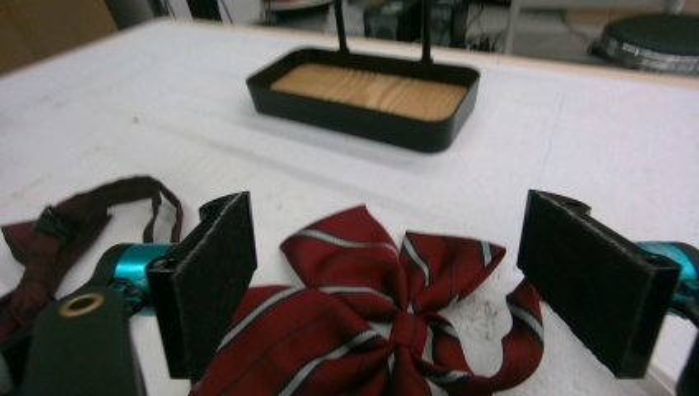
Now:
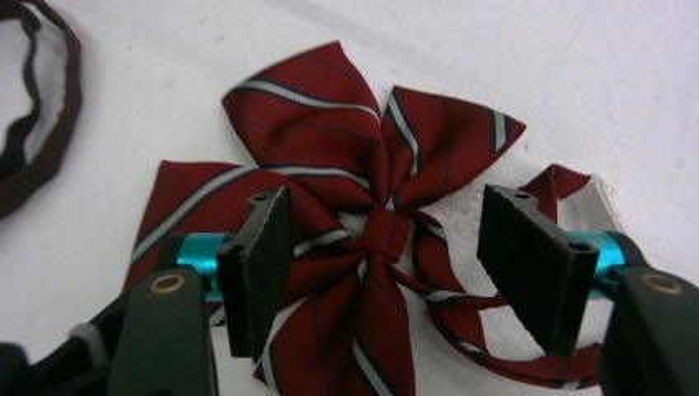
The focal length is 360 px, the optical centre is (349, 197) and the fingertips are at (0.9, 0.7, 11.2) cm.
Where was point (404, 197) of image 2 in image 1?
[420, 303]
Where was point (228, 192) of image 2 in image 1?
[281, 307]
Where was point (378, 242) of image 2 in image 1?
[402, 336]
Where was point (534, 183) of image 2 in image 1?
[519, 289]
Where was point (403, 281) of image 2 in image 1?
[425, 368]
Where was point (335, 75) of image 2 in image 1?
[363, 225]
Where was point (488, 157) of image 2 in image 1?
[481, 271]
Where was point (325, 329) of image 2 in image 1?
out of view
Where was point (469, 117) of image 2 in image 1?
[463, 247]
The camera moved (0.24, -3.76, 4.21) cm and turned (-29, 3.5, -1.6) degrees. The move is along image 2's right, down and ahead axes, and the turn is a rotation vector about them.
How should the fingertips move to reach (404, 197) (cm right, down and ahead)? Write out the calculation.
Same point in image 1: (420, 303)
Lens distortion: small
Without the rotation = (420, 303) rotated by (29, -3.5, 1.6) degrees = (396, 118)
Disparity in y = 118 − 197 = -79 px
Pixels from centre = 118 − 197 = -79 px
Depth = (focal length × move down − pixels from centre × move ahead) / disparity = (360 × (-3.76) − (-79) × 4.21) / (-79) = (-1353.6 − (-332.59)) / (-79) = -1021.01 / (-79) = 12.9 cm
Right of the camera = (x − centre x) × depth / focal length = (404 − 349) × 12.9 / 360 = 2.0 cm
Down from the camera = (y − centre y) × depth / focal length = (197 − 197) × 12.9 / 360 = 0.0 cm
Offset = (right, down, depth) − fingertips = (2.0, 0.0, 12.9) − (0.9, 0.7, 11.2) = (1.1, -0.7, 1.7) cm
Would the fingertips close on that exact spot? no
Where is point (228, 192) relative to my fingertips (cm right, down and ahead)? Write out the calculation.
Same point in image 1: (281, 307)
Lens distortion: small
Without the rotation = (281, 307) rotated by (29, -3.5, 1.6) degrees = (259, 118)
Disparity in y = 118 − 192 = -74 px
Pixels from centre = 118 − 197 = -79 px
Depth = (focal length × move down − pixels from centre × move ahead) / disparity = (360 × (-3.76) − (-79) × 4.21) / (-74) = (-1353.6 − (-332.59)) / (-74) = -1021.01 / (-74) = 13.8 cm
Right of the camera = (x − centre x) × depth / focal length = (228 − 349) × 13.8 / 360 = -4.6 cm
Down from the camera = (y − centre y) × depth / focal length = (192 − 197) × 13.8 / 360 = -0.2 cm
Offset = (right, down, depth) − fingertips = (-4.6, -0.2, 13.8) − (0.9, 0.7, 11.2) = (-5.5, -0.9, 2.6) cm
Would the fingertips close on that exact spot? no
